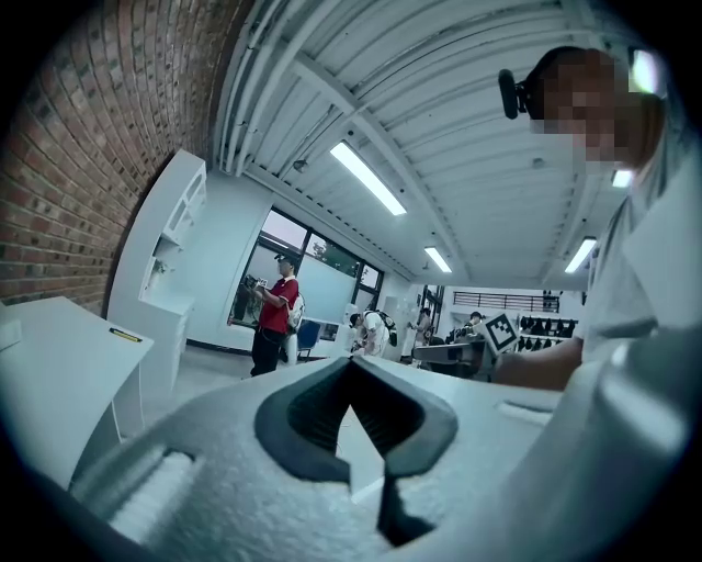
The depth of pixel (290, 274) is 6 ft.
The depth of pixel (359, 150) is 5 ft.
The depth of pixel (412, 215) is 8 ft.
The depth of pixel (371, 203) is 8 ft.
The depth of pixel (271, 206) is 9 ft.
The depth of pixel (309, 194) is 9 ft.
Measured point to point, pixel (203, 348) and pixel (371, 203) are 11 ft apart.
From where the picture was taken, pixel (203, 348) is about 6 ft away.
